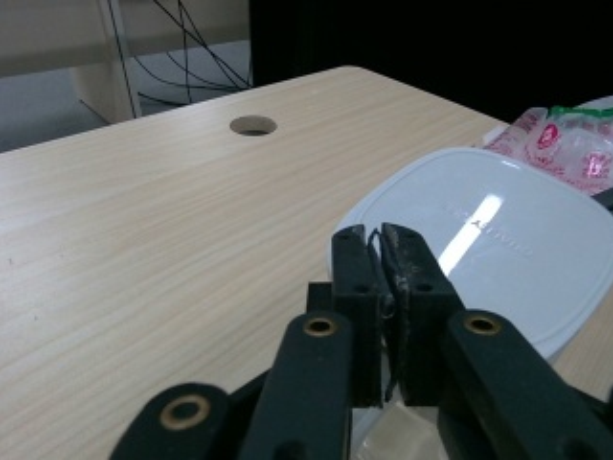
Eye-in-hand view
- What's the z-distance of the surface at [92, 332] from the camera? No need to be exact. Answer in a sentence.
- Seen from the camera, the surface at [92, 332] lies at a depth of 10 inches.
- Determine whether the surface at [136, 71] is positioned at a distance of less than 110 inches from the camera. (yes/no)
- Yes.
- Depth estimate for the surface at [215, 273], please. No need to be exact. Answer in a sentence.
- The distance from the camera to the surface at [215, 273] is 11 inches.
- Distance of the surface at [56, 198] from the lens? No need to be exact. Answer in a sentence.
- From the lens, the surface at [56, 198] is about 13 inches away.
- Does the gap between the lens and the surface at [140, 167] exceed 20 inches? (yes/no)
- No.
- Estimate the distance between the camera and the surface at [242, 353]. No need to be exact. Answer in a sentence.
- Seen from the camera, the surface at [242, 353] lies at a depth of 9 inches.
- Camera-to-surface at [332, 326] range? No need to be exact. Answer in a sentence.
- The camera is separated from the surface at [332, 326] by 3 inches.
